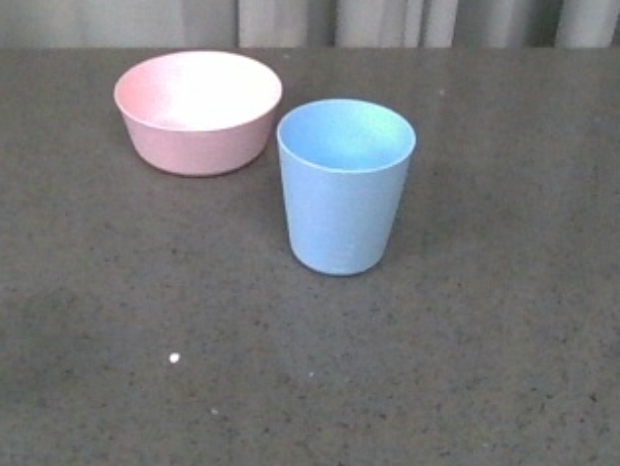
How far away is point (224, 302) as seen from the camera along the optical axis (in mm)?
452

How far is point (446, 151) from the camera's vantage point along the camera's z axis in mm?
599

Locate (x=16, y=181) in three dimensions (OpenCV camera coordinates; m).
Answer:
(-0.207, -0.036, 0.540)

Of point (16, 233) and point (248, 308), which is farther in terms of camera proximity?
point (16, 233)

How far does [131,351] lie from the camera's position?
0.42 metres

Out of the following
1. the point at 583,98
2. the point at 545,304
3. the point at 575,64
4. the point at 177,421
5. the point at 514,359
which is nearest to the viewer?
the point at 177,421

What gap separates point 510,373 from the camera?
1.385 feet

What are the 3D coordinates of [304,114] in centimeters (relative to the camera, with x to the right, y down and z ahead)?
(-0.4, -7.1, 47.0)

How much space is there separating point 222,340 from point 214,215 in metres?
0.12

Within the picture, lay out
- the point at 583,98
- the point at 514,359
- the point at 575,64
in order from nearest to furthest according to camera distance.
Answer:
1. the point at 514,359
2. the point at 583,98
3. the point at 575,64

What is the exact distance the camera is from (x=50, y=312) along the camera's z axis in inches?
17.21

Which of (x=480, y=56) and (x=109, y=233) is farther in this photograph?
(x=480, y=56)

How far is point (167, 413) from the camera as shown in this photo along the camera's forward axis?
15.18 inches

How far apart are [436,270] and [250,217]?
12.4 cm

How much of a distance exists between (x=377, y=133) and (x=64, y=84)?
324 millimetres

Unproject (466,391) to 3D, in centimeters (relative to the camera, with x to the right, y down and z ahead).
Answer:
(7.7, 7.9, 41.0)

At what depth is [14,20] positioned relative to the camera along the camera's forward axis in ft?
2.36

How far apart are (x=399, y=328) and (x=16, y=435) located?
0.677 feet

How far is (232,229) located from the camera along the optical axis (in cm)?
50.7

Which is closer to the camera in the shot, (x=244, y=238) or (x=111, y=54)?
(x=244, y=238)

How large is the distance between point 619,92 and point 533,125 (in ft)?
0.36

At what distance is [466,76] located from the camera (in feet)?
2.32

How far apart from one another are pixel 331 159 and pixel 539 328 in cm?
15.2
